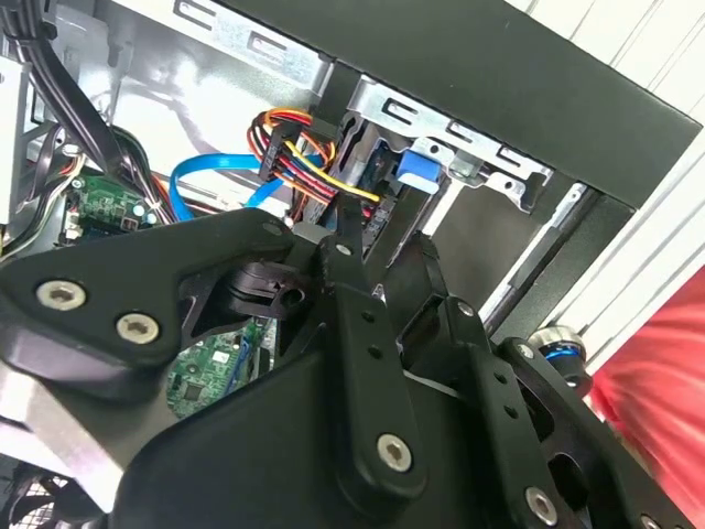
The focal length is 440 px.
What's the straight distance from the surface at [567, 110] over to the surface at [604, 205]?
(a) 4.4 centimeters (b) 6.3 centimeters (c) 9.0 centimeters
(a) 4.4 centimeters
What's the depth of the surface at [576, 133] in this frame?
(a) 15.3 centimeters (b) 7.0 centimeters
(a) 15.3 centimeters
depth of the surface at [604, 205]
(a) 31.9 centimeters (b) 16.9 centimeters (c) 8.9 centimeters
(b) 16.9 centimeters
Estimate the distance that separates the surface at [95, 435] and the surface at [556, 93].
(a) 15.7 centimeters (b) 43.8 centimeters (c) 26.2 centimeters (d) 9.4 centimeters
(a) 15.7 centimeters
